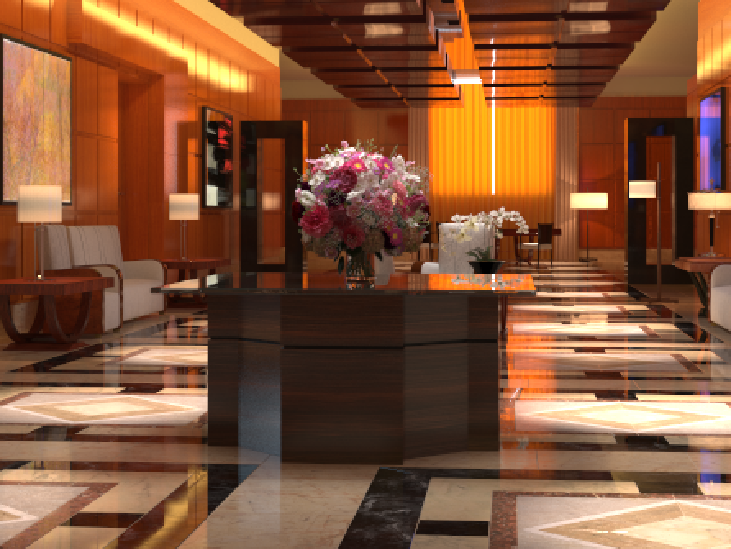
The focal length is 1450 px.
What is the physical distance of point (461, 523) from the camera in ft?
16.4

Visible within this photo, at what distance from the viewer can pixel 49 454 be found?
6387 mm

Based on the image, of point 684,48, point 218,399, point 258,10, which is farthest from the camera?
point 684,48

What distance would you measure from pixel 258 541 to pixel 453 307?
6.54 feet

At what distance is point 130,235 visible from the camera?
17654mm

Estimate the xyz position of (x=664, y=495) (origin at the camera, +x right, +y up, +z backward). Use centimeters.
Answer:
(112, -82, -548)

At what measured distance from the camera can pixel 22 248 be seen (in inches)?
510

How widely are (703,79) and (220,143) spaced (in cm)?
704

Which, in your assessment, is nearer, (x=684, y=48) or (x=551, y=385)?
(x=551, y=385)

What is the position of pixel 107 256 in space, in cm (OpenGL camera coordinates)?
(-256, 18, -1438)

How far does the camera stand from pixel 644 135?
2178 centimetres

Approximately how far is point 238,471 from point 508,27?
12042mm

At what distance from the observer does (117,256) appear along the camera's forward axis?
14.7 meters

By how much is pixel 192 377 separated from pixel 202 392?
789 millimetres

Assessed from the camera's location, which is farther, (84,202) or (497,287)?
(84,202)

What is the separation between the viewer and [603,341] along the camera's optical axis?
12023 mm

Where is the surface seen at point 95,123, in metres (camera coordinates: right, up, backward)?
(-2.84, 1.59, -15.19)

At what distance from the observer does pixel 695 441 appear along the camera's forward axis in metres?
6.78

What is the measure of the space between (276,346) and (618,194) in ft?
90.9

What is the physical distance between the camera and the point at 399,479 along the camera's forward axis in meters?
5.81

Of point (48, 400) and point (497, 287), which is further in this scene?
point (48, 400)

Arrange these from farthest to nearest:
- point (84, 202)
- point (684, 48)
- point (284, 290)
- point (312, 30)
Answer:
point (684, 48) → point (312, 30) → point (84, 202) → point (284, 290)

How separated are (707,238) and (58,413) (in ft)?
42.8
